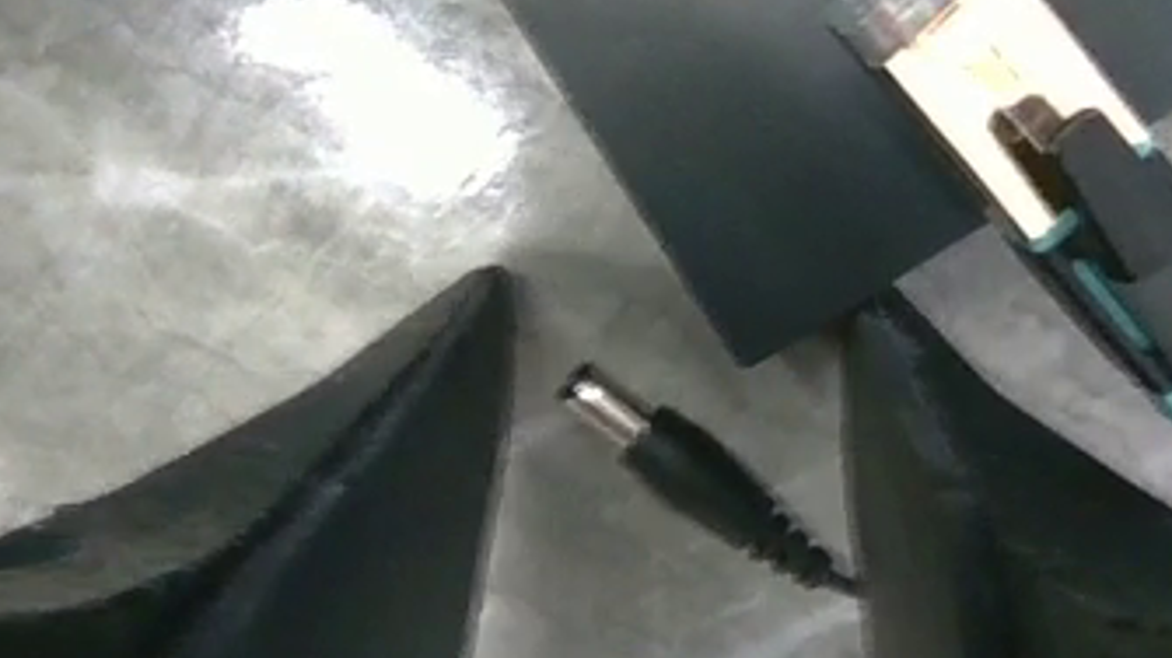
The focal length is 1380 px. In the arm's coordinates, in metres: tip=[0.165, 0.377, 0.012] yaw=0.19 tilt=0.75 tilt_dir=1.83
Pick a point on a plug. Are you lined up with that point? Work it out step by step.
Plug: at (634, 439)
Going straight down, the gripper lands at: (673, 304)
Offset right in the picture ≈ -0.005 m
Offset up in the picture ≈ -0.015 m
Picture right, in the arm's axes = (cos(yaw), sin(yaw)) = (cos(0.19), sin(0.19)) = (0.982, 0.189)
Picture up, in the arm's axes = (-sin(yaw), cos(yaw)) = (-0.189, 0.982)
Move = offset right × picture right + offset up × picture up = -0.005 × (0.982, 0.189) + (-0.015) × (-0.189, 0.982) = (-0.002, -0.016) m
Target = tip + move = (0.165, 0.377) + (-0.002, -0.016) = (0.163, 0.361) m
Distance to move = √((-0.002)² + (-0.016)²) = 0.016 m
Lined up (within 0.02 m)? 0.016 < 0.02, so yes
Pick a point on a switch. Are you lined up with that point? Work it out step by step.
Switch: at (1138, 225)
Going straight down, the gripper lands at: (673, 304)
Offset right in the picture ≈ 0.037 m
Offset up in the picture ≈ 0.019 m
Picture right, in the arm's axes = (cos(yaw), sin(yaw)) = (cos(0.19), sin(0.19)) = (0.982, 0.189)
Picture up, in the arm's axes = (-sin(yaw), cos(yaw)) = (-0.189, 0.982)
Move = offset right × picture right + offset up × picture up = 0.037 × (0.982, 0.189) + 0.019 × (-0.189, 0.982) = (0.033, 0.026) m
Target = tip + move = (0.165, 0.377) + (0.033, 0.026) = (0.198, 0.403) m
Distance to move = √(0.033² + 0.026²) = 0.042 m
Lined up (within 0.02 m)? 0.042 ≥ 0.02, so no
